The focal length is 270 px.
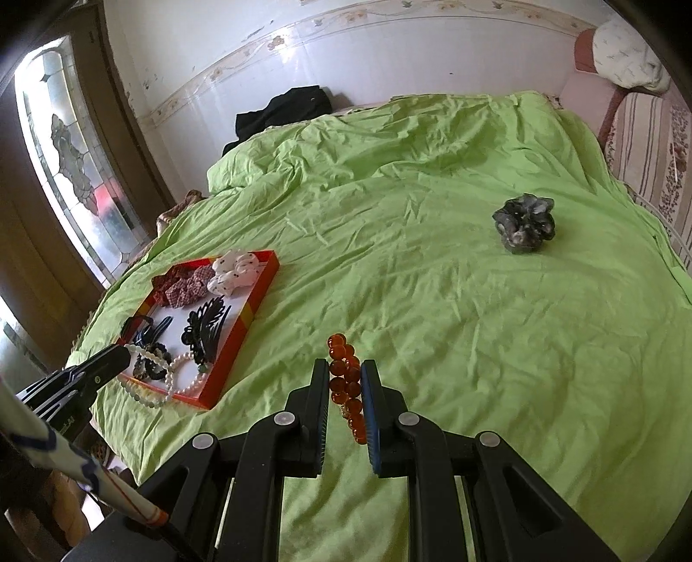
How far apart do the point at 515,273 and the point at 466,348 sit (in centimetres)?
13.5

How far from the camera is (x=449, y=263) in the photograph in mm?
335

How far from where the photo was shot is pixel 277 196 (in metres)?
0.631

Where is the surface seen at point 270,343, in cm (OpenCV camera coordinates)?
(-8.7, 5.5, 31.1)

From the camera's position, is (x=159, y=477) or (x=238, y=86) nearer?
(x=159, y=477)

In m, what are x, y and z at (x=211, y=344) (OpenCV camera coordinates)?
(-0.167, 0.059, 0.308)

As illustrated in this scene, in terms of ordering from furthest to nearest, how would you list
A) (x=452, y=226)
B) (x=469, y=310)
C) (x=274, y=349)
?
(x=452, y=226) > (x=274, y=349) > (x=469, y=310)

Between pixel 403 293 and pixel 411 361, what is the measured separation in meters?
0.098

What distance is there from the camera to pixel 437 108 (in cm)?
47.4

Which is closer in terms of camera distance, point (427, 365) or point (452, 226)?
point (427, 365)

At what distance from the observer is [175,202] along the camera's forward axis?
3.770 feet

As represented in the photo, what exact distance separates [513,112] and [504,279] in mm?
453

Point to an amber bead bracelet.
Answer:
(344, 376)

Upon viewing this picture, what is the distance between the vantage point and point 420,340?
264mm

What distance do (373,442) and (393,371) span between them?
17.8 centimetres

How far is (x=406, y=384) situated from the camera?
0.758ft

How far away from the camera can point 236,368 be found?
293 mm

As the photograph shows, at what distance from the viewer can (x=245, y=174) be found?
0.695 meters
